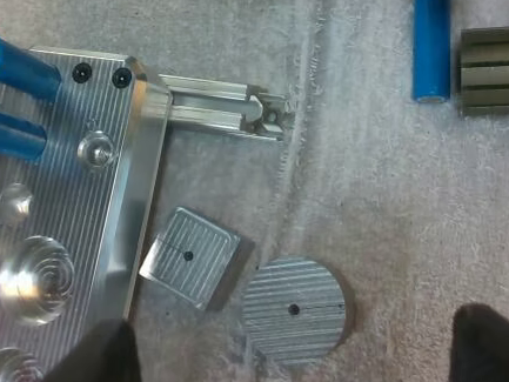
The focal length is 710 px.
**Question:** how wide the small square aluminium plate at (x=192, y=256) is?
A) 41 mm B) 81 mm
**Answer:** A

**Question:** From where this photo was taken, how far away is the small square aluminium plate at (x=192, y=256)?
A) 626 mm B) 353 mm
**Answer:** B

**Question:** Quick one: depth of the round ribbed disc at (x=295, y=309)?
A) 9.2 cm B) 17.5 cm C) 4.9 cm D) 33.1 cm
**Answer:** D

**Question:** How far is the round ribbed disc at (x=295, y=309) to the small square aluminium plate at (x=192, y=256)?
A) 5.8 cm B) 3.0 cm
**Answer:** A

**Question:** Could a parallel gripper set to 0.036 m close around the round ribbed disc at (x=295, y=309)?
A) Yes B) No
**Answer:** B

